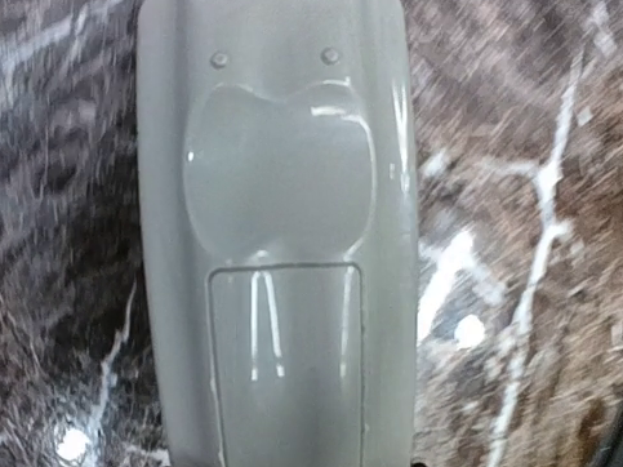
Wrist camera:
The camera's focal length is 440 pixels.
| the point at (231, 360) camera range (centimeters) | 7.1 |
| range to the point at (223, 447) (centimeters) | 7.1 |
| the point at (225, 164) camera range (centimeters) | 7.0 |
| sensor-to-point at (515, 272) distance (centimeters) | 19.0 |
